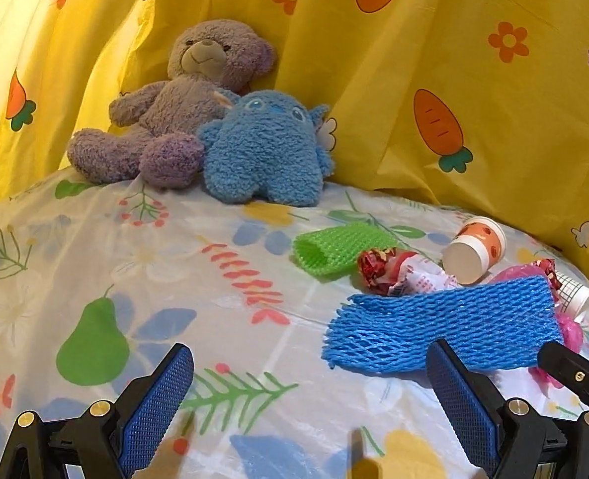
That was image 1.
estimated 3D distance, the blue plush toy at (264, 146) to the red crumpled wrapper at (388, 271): 0.234 metres
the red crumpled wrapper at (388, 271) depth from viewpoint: 0.252 metres
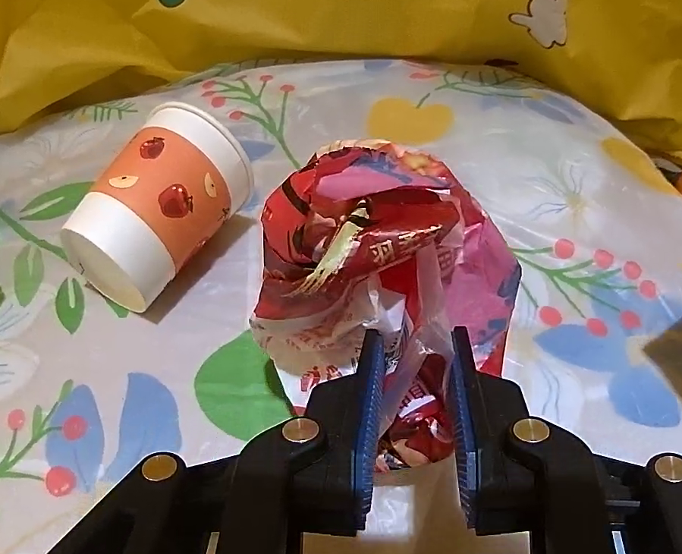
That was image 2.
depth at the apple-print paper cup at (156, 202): 0.181 metres
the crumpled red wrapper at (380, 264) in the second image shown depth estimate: 0.105 metres
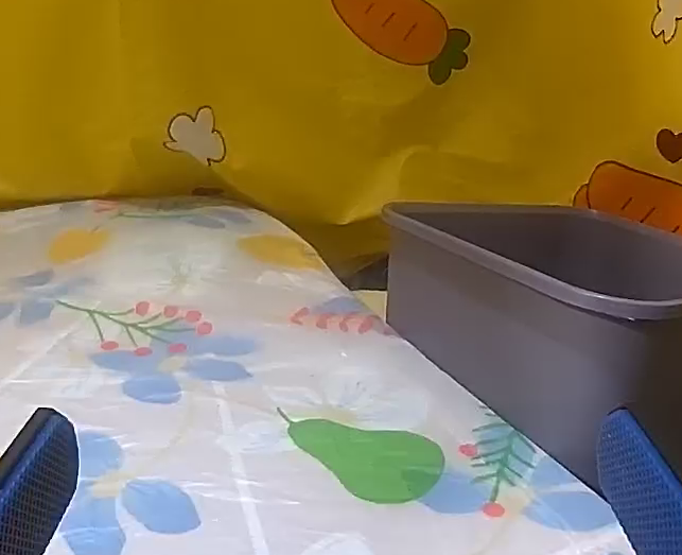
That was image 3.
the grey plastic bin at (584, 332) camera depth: 0.296 metres
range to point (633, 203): 0.604 metres
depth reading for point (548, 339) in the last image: 0.316 metres
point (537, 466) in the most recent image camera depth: 0.310 metres
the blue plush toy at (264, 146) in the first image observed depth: 0.386 metres
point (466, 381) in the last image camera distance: 0.383 metres
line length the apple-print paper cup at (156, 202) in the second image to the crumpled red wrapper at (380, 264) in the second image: 0.119 metres
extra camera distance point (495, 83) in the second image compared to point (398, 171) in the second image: 0.238 metres
